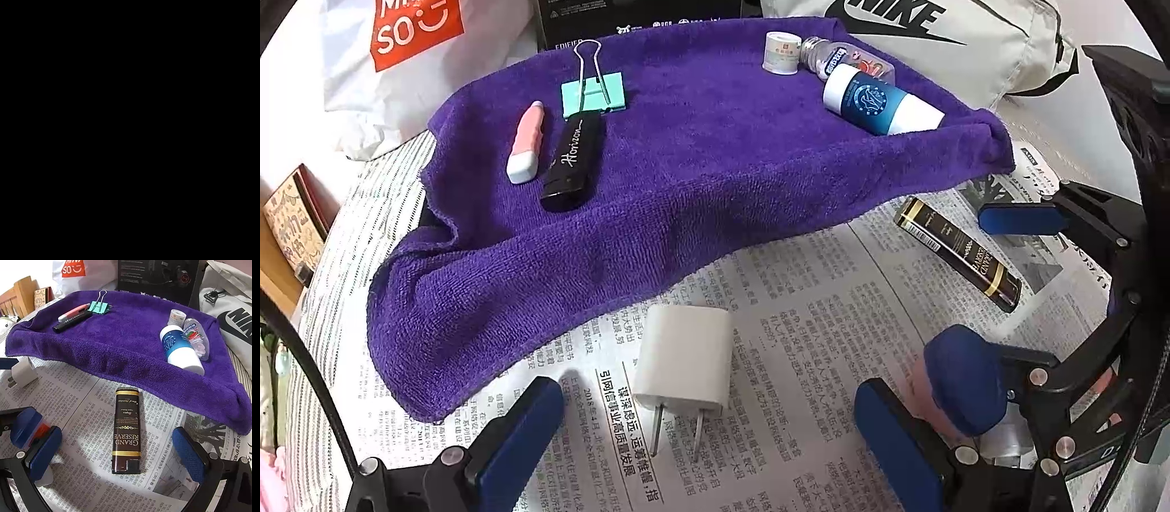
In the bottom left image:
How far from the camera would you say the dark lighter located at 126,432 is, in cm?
~10.0 centimeters.
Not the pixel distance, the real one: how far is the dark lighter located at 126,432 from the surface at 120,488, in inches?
~1.9 inches.
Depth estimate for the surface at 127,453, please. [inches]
~3.5 inches.
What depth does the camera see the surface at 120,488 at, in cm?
~8.0 centimeters.
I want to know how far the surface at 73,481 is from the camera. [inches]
~3.1 inches.
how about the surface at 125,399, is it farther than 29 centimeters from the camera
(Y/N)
N.
